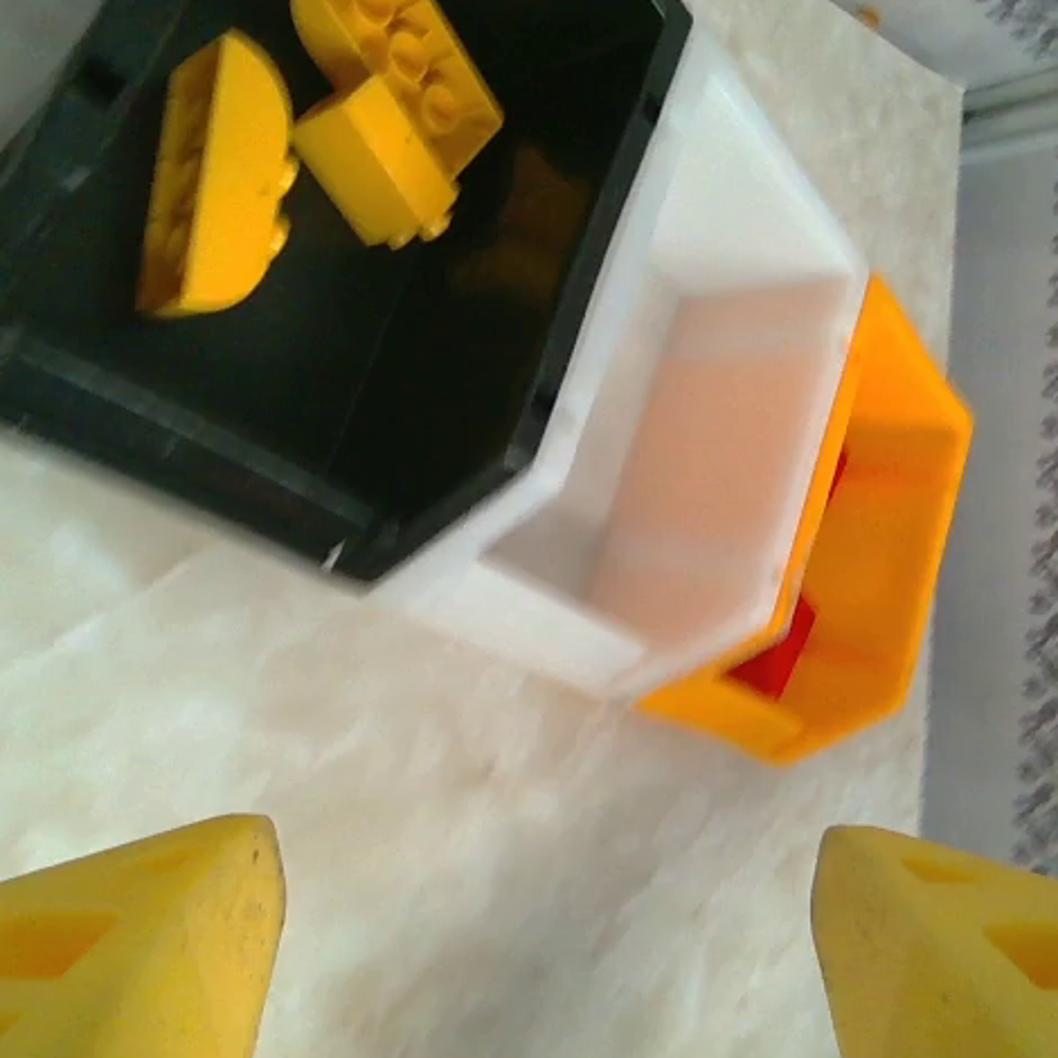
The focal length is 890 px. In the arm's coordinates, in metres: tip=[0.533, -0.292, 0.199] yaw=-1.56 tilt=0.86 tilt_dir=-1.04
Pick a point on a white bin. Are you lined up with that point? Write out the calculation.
White bin: pixel (716, 444)
Going straight down, the gripper lands at: (43, 644)
Error right in the image ≈ 0.219 m
Error up in the image ≈ 0.056 m
Image right, in the arm's axes = (cos(yaw), sin(yaw)) = (cos(-1.56), sin(-1.56)) = (0.011, -1.000)
Image up, in the arm's axes = (-sin(yaw), cos(yaw)) = (1.000, 0.011)
Move = error right · image right + error up · image up = 0.219 · (0.011, -1.000) + 0.056 · (1.000, 0.011) = (0.058, -0.218) m
New position = tip + move = (0.533, -0.292) + (0.058, -0.218) = (0.591, -0.510) m
Length of the move = √(0.058² + (-0.218)²) = 0.226 m
Lined up (within 0.02 m)? 0.226 ≥ 0.02, so no
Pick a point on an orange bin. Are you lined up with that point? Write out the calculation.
Orange bin: pixel (897, 512)
Going straight down, the gripper lands at: (43, 644)
Error right in the image ≈ 0.341 m
Error up in the image ≈ 0.028 m
Image right, in the arm's axes = (cos(yaw), sin(yaw)) = (cos(-1.56), sin(-1.56)) = (0.011, -1.000)
Image up, in the arm's axes = (-sin(yaw), cos(yaw)) = (1.000, 0.011)
Move = error right · image right + error up · image up = 0.341 · (0.011, -1.000) + 0.028 · (1.000, 0.011) = (0.032, -0.341) m
New position = tip + move = (0.533, -0.292) + (0.032, -0.341) = (0.565, -0.633) m
Length of the move = √(0.032² + (-0.341)²) = 0.342 m
Lined up (within 0.02 m)? 0.342 ≥ 0.02, so no
